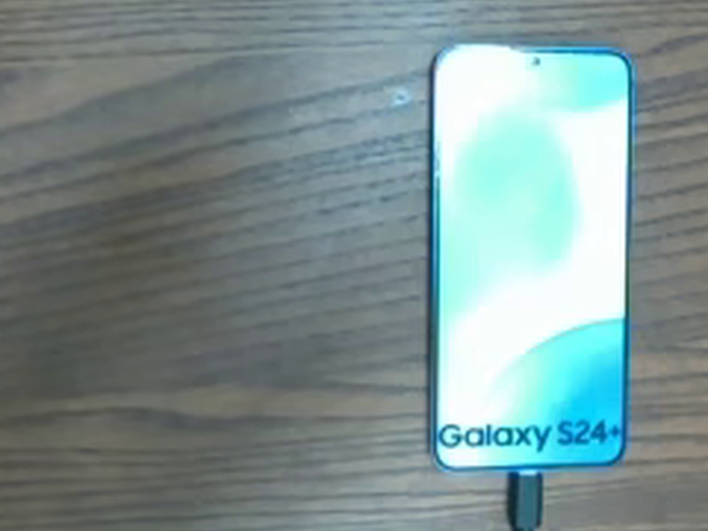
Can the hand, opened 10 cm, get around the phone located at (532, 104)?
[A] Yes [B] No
A
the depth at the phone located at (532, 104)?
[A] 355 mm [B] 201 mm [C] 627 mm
A
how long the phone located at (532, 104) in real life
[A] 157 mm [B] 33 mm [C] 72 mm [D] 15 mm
A
